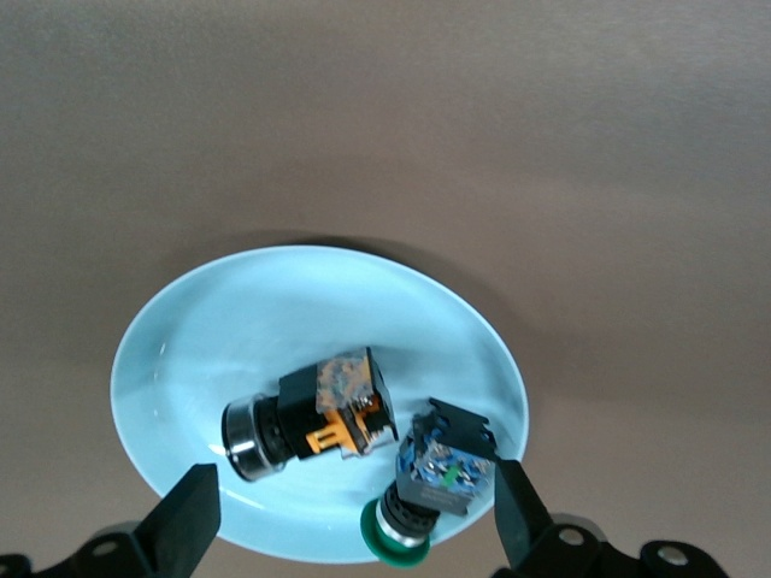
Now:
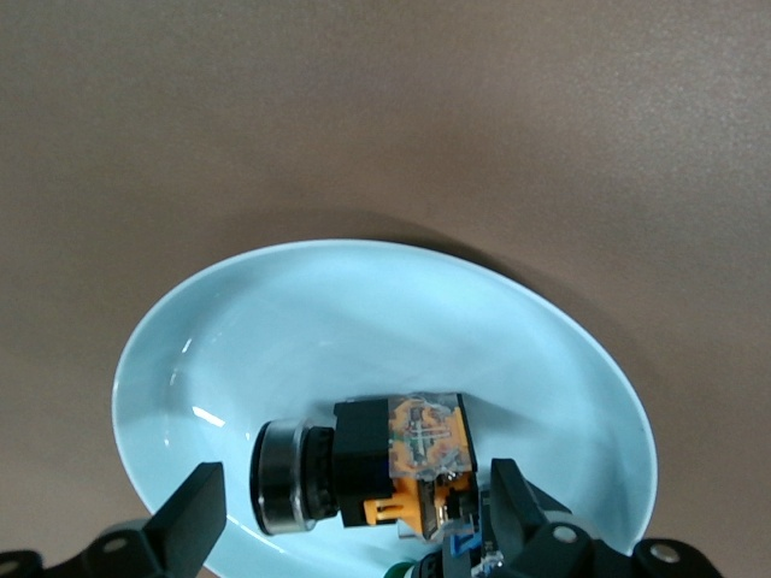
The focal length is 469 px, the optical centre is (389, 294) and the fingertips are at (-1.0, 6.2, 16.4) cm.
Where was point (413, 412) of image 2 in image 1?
[336, 368]
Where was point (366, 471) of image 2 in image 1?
[302, 414]
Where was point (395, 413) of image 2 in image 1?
[322, 372]
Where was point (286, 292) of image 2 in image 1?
[222, 298]
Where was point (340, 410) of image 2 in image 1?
[282, 381]
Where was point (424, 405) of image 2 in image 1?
[343, 361]
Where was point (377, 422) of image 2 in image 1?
[309, 381]
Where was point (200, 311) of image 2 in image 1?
[165, 322]
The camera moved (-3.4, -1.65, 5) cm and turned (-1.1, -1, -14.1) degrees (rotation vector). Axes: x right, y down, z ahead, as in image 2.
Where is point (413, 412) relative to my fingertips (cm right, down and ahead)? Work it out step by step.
Same point in image 1: (336, 368)
Lens distortion: small
Without the rotation = (336, 368) rotated by (1.1, 1, 14.1) degrees = (329, 345)
Parallax in x = 329 - 413 = -84 px
Pixels from centre = 329 - 389 = -60 px
Depth = (focal length · move right - pixels from centre · move ahead) / parallax = (469 · (-3.4) - (-60) · 5) / (-84) = (-1594.6 - (-300)) / (-84) = -1294.6 / (-84) = 15.4 cm
Right of the camera = (x - centre x) · depth / focal length = (413 - 389) · 15.4 / 469 = 0.8 cm
Down from the camera = (y - centre y) · depth / focal length = (412 - 294) · 15.4 / 469 = 3.9 cm
Offset = (right, down, depth) - fingertips = (0.8, 3.9, 15.4) - (-1.0, 6.2, 16.4) = (1.8, -2.3, -1.0) cm
Would the fingertips close on that exact spot? no
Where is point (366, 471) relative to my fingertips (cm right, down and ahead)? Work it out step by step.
Same point in image 1: (302, 414)
Lens distortion: small
Without the rotation = (302, 414) rotated by (1.1, 1, 14.1) degrees = (285, 381)
Parallax in y = 381 - 471 = -90 px
Pixels from centre = 381 - 294 = 87 px
Depth = (focal length · move down - pixels from centre · move ahead) / parallax = (469 · (-1.65) - 87 · 5) / (-90) = (-773.85 - 435) / (-90) = -1208.85 / (-90) = 13.4 cm
Right of the camera = (x - centre x) · depth / focal length = (366 - 389) · 13.4 / 469 = -0.7 cm
Down from the camera = (y - centre y) · depth / focal length = (471 - 294) · 13.4 / 469 = 5.1 cm
Offset = (right, down, depth) - fingertips = (-0.7, 5.1, 13.4) - (-1.0, 6.2, 16.4) = (0.3, -1.1, -3.0) cm
Would the fingertips close on that exact spot? maybe
